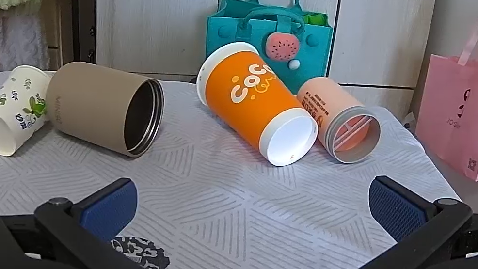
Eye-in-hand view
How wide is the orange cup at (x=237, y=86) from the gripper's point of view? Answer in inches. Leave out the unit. 2.6
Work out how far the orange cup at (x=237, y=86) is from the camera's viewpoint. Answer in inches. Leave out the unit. 14.3
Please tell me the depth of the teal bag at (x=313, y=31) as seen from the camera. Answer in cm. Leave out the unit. 81.1
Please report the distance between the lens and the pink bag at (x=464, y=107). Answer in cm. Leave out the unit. 80.7
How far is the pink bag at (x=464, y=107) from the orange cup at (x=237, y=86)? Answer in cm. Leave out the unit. 71.2
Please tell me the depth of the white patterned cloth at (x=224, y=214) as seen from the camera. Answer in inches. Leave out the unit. 10.6
